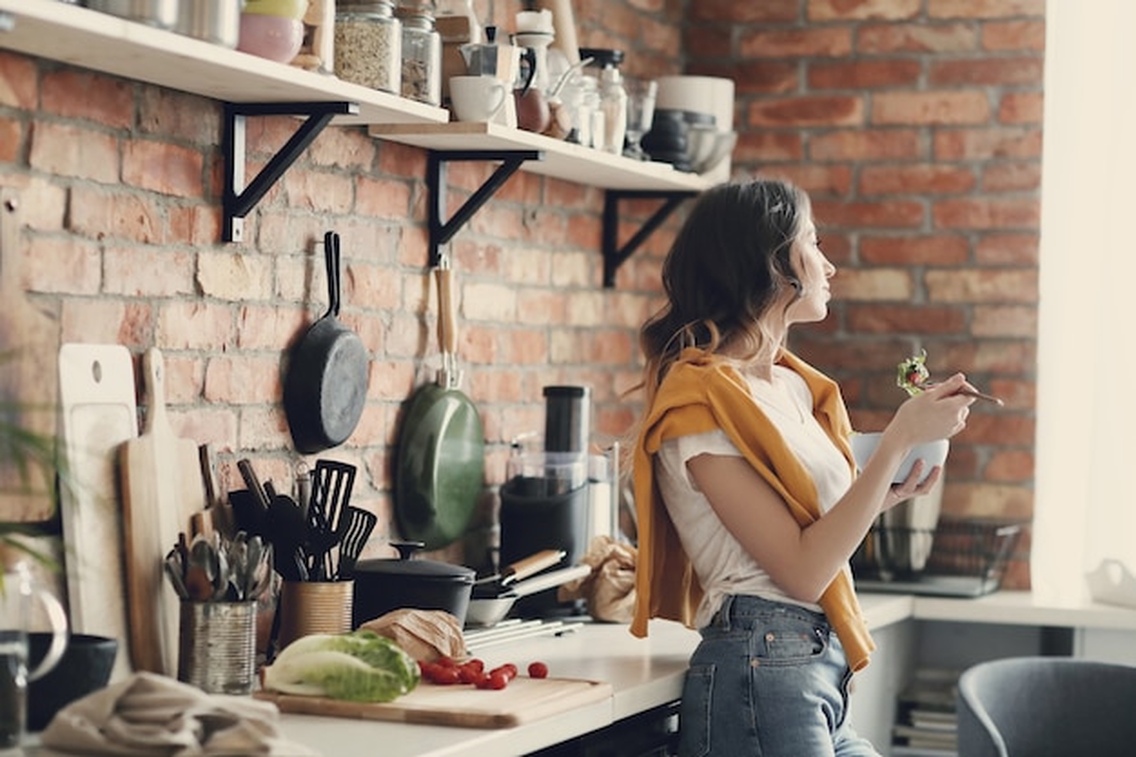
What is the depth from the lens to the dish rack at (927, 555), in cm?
387.9
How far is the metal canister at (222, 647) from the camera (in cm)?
226.8
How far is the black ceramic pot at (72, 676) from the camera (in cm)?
203.7
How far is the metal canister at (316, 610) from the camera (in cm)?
254.9
